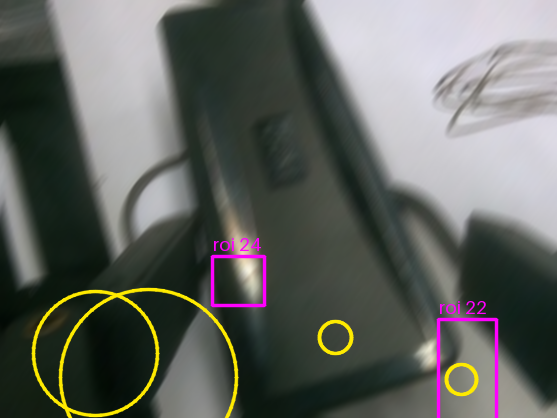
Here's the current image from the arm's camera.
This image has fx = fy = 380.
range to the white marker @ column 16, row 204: 6.5 inches
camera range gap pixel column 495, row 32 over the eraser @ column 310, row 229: 2.5 inches
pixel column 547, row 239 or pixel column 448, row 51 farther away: pixel column 448, row 51
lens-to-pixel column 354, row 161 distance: 4.2 inches
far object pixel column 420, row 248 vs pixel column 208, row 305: pixel column 420, row 248
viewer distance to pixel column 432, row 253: 4.9 inches
